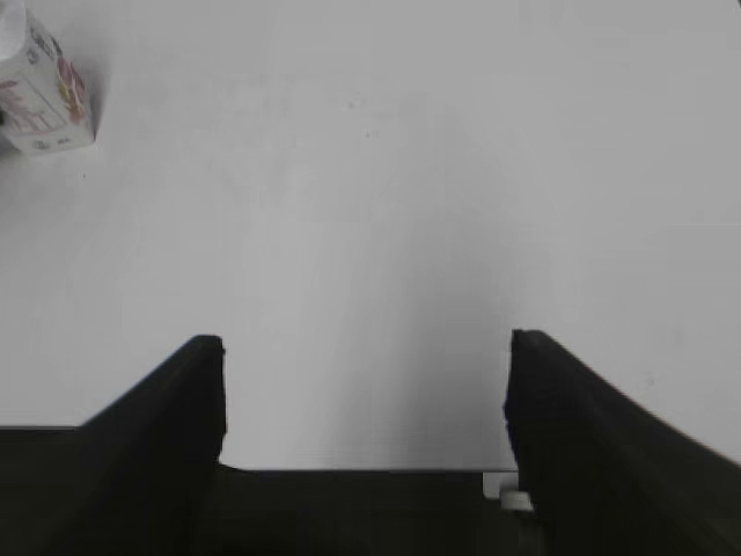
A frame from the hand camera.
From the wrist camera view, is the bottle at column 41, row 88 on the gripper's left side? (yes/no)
yes

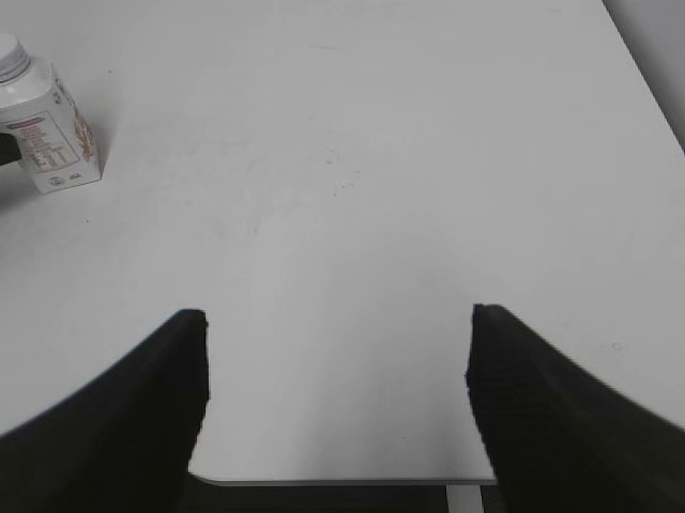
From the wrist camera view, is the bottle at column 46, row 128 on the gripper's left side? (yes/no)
yes

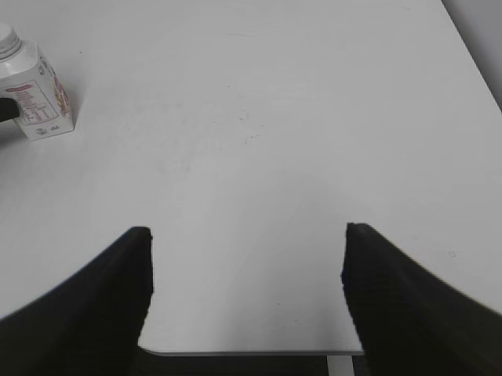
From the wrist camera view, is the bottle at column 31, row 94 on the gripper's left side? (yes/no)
yes

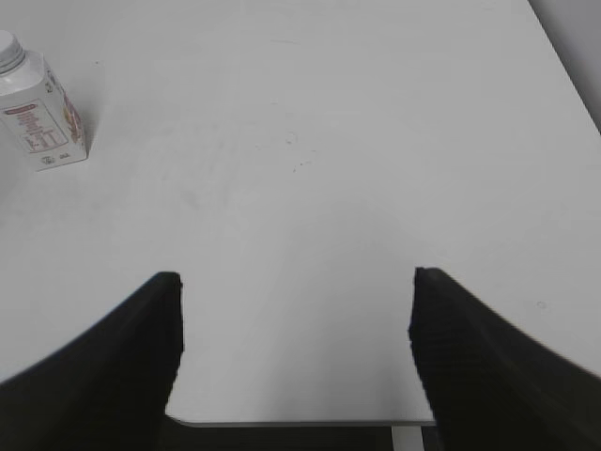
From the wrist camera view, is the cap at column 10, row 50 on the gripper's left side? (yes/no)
yes

